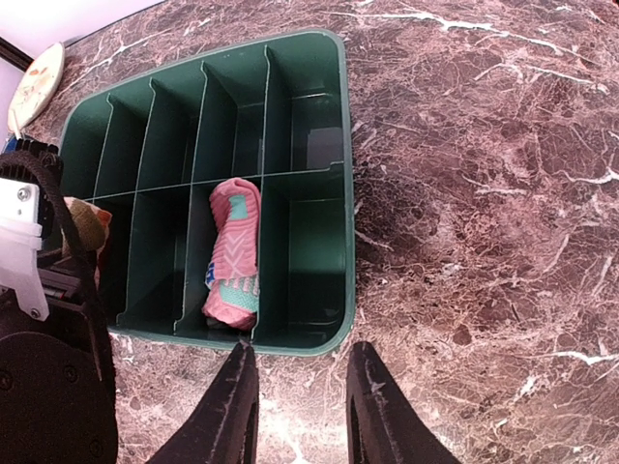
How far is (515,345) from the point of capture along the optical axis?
219mm

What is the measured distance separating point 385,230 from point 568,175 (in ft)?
0.602

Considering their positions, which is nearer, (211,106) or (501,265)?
(501,265)

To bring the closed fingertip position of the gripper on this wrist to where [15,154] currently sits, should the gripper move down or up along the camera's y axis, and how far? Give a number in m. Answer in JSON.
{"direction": "up", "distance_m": 0.069}

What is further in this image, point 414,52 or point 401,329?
point 414,52

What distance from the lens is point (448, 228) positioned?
25.3cm

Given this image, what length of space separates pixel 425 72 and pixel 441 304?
0.217m

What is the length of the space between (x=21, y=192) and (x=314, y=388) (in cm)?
25.0

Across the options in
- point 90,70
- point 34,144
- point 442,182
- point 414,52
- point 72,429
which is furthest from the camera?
point 90,70

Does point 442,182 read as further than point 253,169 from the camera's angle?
No

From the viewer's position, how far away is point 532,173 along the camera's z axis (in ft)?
0.787

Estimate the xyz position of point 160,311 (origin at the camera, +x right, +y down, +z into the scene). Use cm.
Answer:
(-12.7, 7.1, 27.7)

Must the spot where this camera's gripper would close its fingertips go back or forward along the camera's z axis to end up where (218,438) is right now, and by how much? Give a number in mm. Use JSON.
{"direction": "back", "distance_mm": 37}

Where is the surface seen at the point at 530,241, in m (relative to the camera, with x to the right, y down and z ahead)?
(0.193, 0.007, 0.231)

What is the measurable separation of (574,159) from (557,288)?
12.1 cm

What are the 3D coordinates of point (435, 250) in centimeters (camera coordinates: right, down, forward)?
(11.0, 1.4, 25.3)

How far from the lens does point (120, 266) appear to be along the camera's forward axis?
0.305 m

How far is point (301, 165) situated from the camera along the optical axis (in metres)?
0.295

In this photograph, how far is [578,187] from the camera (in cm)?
22.5

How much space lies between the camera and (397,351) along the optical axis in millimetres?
245

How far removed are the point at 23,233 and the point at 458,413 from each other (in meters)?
0.317

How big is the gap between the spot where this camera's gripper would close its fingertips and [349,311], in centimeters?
10.6

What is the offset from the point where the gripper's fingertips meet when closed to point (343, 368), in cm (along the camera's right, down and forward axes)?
(3.5, 8.1, 17.3)

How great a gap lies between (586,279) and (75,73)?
76.3 cm

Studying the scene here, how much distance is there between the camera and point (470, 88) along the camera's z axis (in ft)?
0.880

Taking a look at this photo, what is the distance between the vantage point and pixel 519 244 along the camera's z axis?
9.20 inches

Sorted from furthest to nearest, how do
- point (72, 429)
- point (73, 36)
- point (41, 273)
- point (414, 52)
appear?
1. point (73, 36)
2. point (414, 52)
3. point (41, 273)
4. point (72, 429)
